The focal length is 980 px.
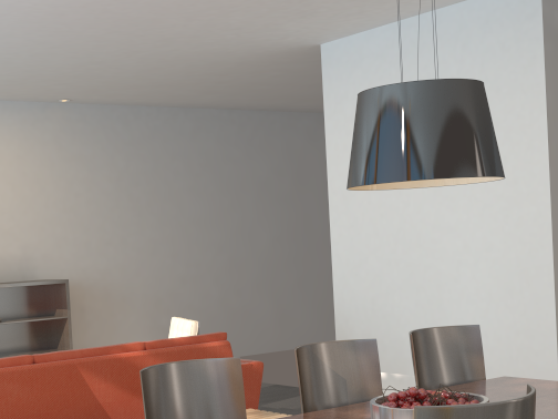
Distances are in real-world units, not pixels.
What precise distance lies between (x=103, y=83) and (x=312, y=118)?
13.6 feet

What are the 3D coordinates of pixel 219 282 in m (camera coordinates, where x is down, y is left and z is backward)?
(0.91, 0.74, -12.33)

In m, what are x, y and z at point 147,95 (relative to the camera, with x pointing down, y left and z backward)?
(-1.27, 1.47, -11.02)

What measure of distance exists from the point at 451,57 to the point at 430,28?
0.32 metres

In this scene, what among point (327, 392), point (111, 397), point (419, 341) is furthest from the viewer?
point (111, 397)

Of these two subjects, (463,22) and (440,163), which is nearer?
(440,163)

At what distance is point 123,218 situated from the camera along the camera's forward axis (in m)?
11.5

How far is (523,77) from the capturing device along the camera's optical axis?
7294mm

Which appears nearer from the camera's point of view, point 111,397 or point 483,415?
point 483,415

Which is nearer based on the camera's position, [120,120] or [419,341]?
[419,341]

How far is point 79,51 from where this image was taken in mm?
8378

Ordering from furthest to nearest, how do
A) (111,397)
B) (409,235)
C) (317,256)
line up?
1. (317,256)
2. (409,235)
3. (111,397)

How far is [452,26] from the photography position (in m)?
7.77

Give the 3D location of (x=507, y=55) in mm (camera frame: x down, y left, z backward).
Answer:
(-1093, -1631, -7392)

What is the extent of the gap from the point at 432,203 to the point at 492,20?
4.72 feet

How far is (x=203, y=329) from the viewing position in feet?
39.8

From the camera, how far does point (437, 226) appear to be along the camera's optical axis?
7.90 m

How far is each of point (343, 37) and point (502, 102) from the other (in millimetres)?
1769

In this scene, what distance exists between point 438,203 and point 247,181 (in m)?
5.12

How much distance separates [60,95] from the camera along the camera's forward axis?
10582mm

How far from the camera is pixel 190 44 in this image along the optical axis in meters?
8.47

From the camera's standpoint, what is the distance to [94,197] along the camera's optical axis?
1126 centimetres

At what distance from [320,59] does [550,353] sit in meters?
3.81
